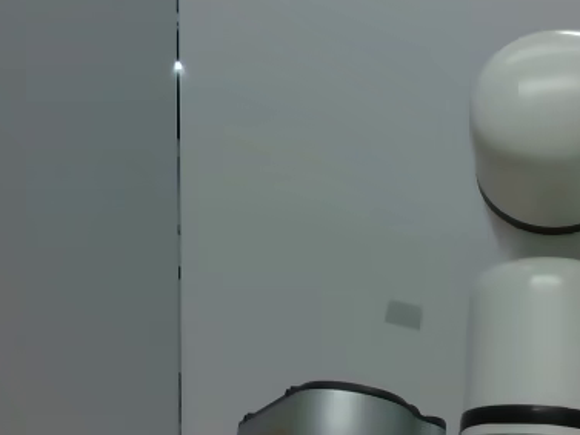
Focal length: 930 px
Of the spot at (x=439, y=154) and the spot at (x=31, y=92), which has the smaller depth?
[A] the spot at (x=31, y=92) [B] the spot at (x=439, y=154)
[A] the spot at (x=31, y=92)
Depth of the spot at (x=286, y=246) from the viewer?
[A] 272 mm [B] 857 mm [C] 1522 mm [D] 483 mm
[B] 857 mm
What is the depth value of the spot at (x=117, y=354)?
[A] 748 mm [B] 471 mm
[A] 748 mm
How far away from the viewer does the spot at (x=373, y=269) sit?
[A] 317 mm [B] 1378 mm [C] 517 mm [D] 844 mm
[D] 844 mm
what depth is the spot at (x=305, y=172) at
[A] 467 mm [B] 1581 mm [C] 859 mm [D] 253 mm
[C] 859 mm
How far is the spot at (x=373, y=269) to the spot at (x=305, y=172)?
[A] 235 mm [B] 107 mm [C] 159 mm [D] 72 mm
[B] 107 mm
